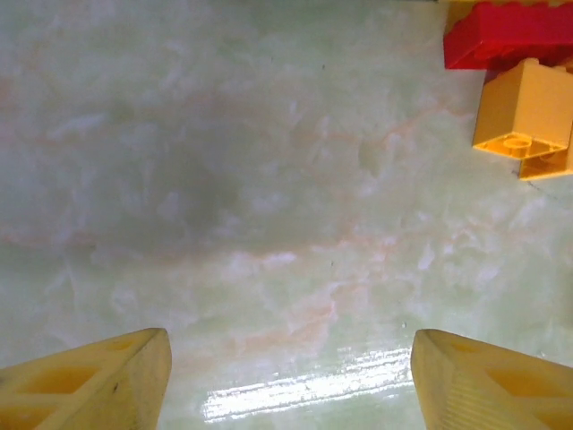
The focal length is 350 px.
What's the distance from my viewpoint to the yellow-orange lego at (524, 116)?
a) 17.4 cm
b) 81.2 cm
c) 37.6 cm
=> a
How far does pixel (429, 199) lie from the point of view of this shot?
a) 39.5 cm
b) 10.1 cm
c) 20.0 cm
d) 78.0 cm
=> c
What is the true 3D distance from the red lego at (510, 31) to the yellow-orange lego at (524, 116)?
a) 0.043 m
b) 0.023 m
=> a
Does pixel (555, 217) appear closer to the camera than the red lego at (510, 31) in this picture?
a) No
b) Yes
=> a
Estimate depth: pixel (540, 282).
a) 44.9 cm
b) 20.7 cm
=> b
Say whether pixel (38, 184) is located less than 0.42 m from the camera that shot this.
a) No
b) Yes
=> b
